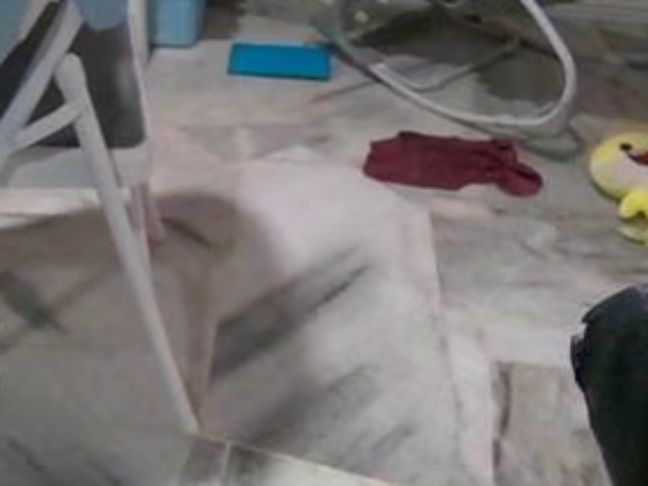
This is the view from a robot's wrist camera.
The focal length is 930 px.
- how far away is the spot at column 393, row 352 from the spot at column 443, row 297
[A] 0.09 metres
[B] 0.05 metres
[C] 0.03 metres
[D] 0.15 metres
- D
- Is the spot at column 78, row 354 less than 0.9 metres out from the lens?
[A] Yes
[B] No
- B
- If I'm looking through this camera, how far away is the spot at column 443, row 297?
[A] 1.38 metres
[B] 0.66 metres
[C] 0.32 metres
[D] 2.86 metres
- A
